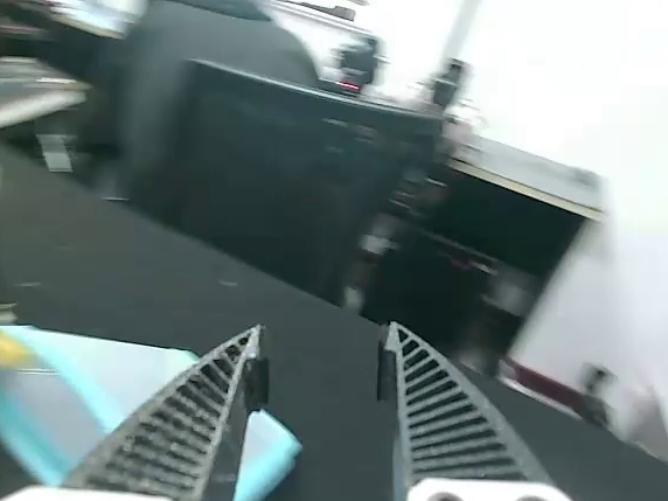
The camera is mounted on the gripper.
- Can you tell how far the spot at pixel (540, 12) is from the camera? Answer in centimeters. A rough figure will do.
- The camera is 188 centimeters from the spot at pixel (540, 12).
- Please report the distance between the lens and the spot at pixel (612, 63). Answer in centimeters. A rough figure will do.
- Approximately 178 centimeters.
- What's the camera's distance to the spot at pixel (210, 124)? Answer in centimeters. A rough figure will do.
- Close to 75 centimeters.
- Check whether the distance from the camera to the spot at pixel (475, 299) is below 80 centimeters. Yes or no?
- No
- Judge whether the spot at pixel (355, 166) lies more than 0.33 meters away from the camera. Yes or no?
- Yes
